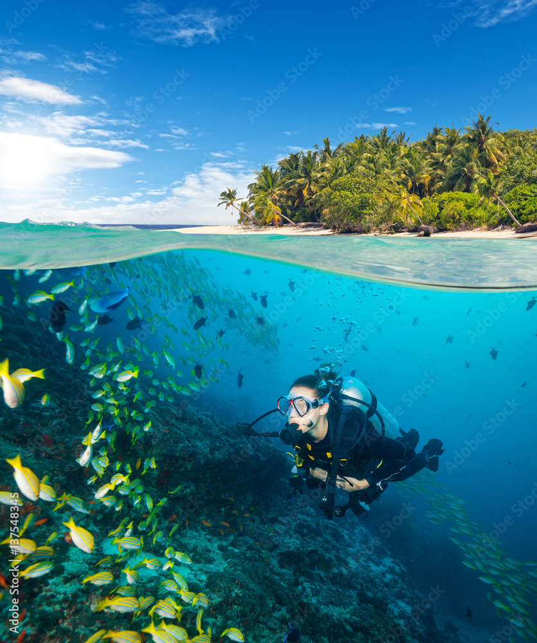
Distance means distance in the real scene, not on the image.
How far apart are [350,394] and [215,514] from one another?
4.43 metres

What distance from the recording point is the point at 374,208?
76.5ft

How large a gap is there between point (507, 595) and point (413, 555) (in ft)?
14.7

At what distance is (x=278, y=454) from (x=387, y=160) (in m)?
40.3

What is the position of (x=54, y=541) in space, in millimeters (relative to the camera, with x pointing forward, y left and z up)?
(4039, 2891, -2974)

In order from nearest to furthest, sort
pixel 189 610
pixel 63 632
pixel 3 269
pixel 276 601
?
pixel 63 632 → pixel 189 610 → pixel 276 601 → pixel 3 269

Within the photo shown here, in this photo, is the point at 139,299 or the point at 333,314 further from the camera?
the point at 333,314

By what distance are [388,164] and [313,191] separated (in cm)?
988

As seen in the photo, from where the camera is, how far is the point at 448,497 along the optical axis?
9.03 meters

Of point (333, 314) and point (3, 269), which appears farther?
point (333, 314)

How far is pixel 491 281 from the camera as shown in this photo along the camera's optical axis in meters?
7.70

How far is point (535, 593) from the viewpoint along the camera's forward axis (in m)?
7.70

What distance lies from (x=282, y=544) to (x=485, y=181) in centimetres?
3612

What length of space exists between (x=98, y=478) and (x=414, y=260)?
9.17 meters

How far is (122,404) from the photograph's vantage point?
6.91 m

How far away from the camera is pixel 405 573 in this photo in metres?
8.42

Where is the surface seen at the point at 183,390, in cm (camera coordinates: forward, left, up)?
(646, 184, -150)

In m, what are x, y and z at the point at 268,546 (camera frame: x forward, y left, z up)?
(6.27, 0.00, -4.72)

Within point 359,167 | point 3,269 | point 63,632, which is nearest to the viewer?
point 63,632

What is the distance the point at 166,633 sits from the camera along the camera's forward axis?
9.28ft

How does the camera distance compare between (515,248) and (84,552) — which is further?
(515,248)

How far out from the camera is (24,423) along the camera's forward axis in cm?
562

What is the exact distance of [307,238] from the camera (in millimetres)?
9703
